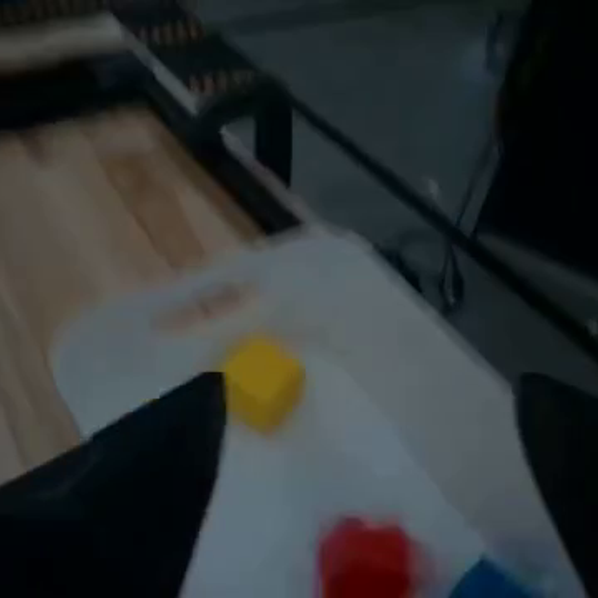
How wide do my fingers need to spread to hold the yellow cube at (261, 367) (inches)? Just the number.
1.6
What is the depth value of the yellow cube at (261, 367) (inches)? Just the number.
9.9
